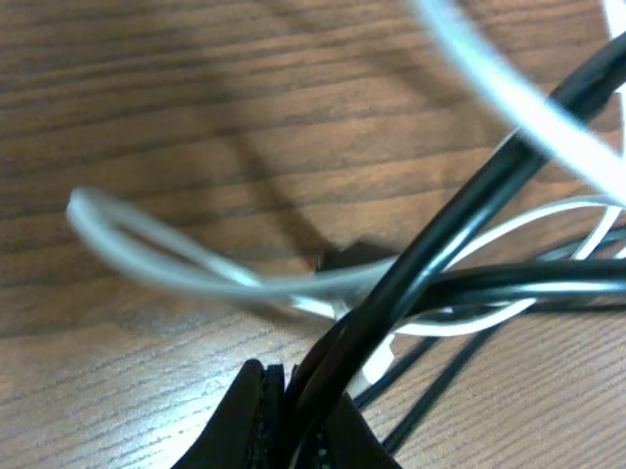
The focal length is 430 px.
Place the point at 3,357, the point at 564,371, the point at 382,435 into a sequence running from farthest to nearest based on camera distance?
the point at 564,371 → the point at 382,435 → the point at 3,357

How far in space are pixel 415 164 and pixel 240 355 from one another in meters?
0.099

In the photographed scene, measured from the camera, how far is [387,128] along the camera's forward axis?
0.168 metres

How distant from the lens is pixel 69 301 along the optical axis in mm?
129

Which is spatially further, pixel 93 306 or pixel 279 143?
pixel 279 143

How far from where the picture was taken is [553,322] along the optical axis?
0.193 meters

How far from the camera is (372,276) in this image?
0.527 feet

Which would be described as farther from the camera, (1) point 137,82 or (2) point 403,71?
(2) point 403,71

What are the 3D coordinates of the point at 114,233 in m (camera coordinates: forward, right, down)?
(0.134, -0.065, 0.000)

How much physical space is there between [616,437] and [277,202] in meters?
0.194

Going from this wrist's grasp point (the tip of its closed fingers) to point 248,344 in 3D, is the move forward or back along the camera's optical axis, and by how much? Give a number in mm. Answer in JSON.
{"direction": "forward", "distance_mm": 53}

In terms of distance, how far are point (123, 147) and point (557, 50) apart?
0.631 feet

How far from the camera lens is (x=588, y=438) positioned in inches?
7.79

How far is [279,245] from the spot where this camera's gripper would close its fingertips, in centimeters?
6.5

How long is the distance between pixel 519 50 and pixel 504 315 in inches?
4.58

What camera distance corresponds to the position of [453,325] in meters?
0.173

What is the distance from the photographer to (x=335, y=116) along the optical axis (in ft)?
0.527

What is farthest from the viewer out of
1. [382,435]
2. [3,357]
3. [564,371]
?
[564,371]

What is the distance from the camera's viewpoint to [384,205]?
0.546 ft

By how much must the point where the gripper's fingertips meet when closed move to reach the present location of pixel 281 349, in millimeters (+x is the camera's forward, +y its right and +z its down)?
(56, -5, 7)

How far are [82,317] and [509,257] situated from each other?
0.550 feet

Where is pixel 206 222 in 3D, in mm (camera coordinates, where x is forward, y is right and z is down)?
(144, -37, -4)

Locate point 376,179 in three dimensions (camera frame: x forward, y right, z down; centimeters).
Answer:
(16.6, 2.4, -2.1)

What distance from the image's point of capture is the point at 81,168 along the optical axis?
131 millimetres

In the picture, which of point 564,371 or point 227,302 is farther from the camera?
point 564,371

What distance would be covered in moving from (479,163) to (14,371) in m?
0.186

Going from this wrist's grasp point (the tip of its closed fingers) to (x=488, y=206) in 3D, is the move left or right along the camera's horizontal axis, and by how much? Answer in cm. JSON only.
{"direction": "right", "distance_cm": 3.3}
